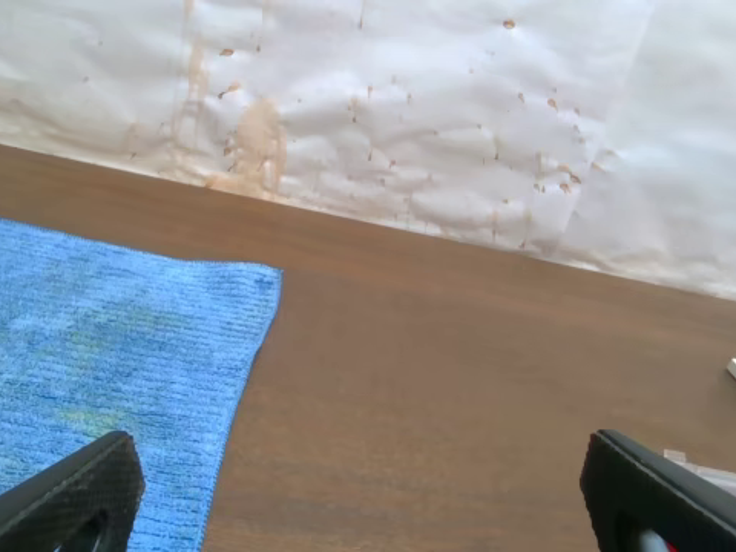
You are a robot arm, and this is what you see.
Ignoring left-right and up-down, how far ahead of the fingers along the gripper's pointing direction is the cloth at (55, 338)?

19.7 cm

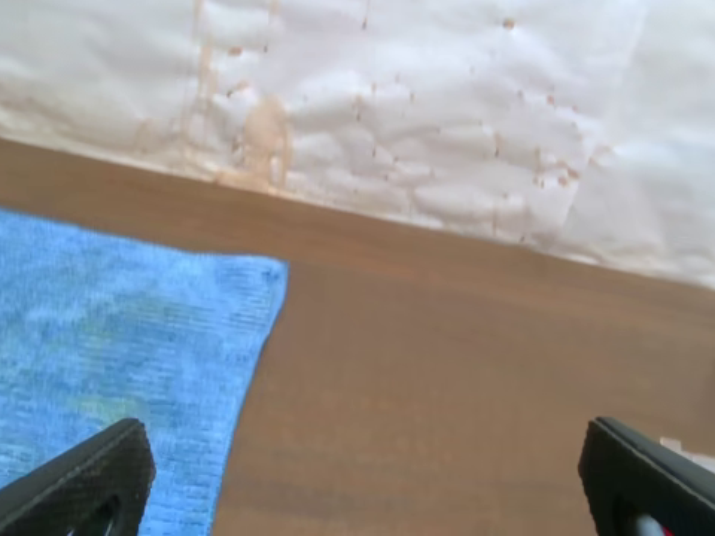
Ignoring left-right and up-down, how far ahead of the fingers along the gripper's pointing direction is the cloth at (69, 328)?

19.8 cm

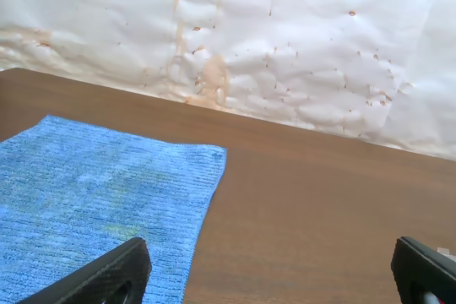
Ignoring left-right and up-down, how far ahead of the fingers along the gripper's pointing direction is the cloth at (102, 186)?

19.7 cm

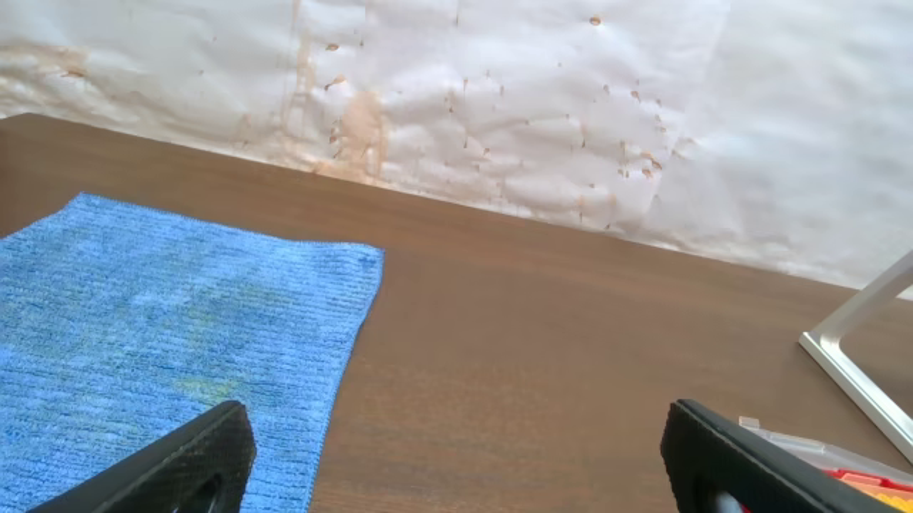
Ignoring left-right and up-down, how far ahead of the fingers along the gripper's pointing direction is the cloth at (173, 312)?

19.8 cm

